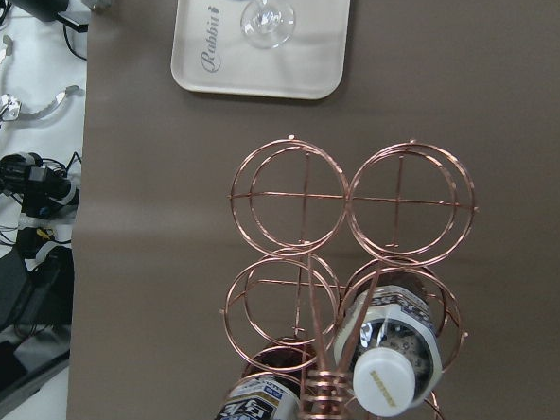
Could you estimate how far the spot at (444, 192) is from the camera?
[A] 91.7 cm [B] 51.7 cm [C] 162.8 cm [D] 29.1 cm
[B] 51.7 cm
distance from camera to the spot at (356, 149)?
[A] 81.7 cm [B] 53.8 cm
[B] 53.8 cm
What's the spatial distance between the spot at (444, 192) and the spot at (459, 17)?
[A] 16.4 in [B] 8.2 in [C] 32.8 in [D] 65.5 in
[B] 8.2 in
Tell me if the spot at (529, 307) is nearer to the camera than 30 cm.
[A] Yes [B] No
[B] No
